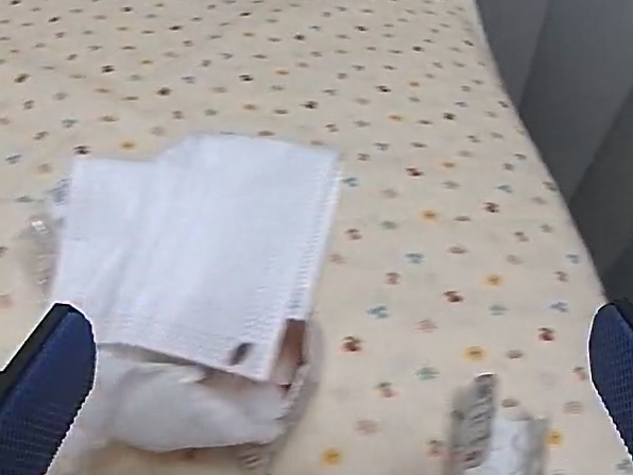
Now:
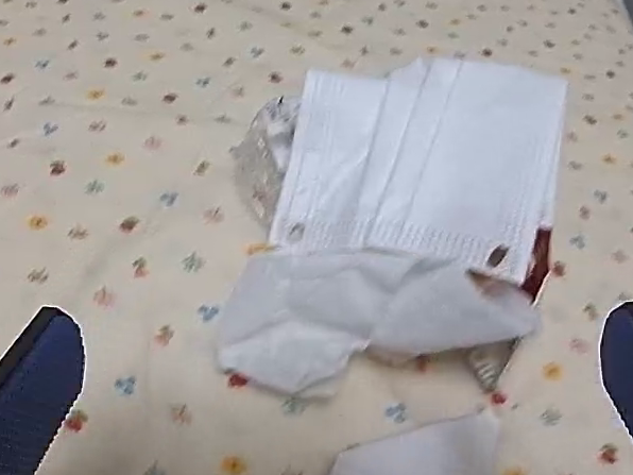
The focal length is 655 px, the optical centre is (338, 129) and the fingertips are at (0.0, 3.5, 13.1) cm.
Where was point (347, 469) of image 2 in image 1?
out of view
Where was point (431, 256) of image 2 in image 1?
[175, 353]
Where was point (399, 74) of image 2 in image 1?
[167, 156]
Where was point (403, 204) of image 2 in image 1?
[154, 298]
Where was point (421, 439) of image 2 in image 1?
out of view
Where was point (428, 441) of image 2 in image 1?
out of view
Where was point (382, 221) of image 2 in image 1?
[134, 315]
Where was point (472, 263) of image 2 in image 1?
[213, 360]
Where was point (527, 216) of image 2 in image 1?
[275, 307]
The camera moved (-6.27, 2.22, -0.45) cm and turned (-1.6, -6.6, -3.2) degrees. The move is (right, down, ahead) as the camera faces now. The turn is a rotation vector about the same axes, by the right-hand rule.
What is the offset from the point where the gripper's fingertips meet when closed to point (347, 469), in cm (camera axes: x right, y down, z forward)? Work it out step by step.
Same point in image 1: out of view, so can't triangulate
Depth ≈ 16.8 cm
Right of the camera ≈ 0.3 cm
Down from the camera ≈ 9.6 cm
From the fingertips = (right, down, depth) - fingertips = (0.3, 9.6, 16.8) - (0.0, 3.5, 13.1) = (0.3, 6.1, 3.7) cm
If I closed now, would that point be between the fingertips? no
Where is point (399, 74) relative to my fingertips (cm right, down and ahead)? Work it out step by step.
Same point in image 1: (167, 156)
Lens distortion: small
With the camera's turn undone = (167, 156) rotated by (1.6, 6.6, 3.2) degrees = (245, 130)
Disparity in x = 245 - 399 = -154 px
Pixels from centre = 245 - 338 = -93 px
Depth = (focal length * move right - pixels from centre * move ahead) / disparity = (655 * (-6.27) - (-93) * (-0.45)) / (-154) = (-4106.85 - 41.85) / (-154) = -4148.7 / (-154) = 26.9 cm
Right of the camera = (x - centre x) * depth / focal length = (399 - 338) * 26.9 / 655 = 2.5 cm
Down from the camera = (y - centre y) * depth / focal length = (74 - 129) * 26.9 / 655 = -2.3 cm
From the fingertips = (right, down, depth) - fingertips = (2.5, -2.3, 26.9) - (0.0, 3.5, 13.1) = (2.5, -5.8, 13.8) cm
If I closed now, would that point be between the fingertips? no
